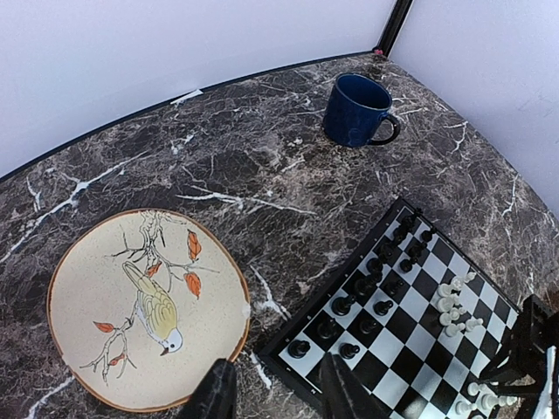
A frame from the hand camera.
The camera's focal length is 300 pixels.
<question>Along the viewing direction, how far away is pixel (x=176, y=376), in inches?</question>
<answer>9.1 in</answer>
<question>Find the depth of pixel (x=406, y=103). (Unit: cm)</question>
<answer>56.6 cm</answer>
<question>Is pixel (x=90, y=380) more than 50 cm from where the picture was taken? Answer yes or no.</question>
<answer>no</answer>
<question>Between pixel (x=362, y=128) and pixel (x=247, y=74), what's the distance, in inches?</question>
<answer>10.4 in</answer>
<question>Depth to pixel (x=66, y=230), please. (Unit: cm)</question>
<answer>29.8 cm</answer>
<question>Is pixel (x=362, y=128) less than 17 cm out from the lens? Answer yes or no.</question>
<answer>no</answer>
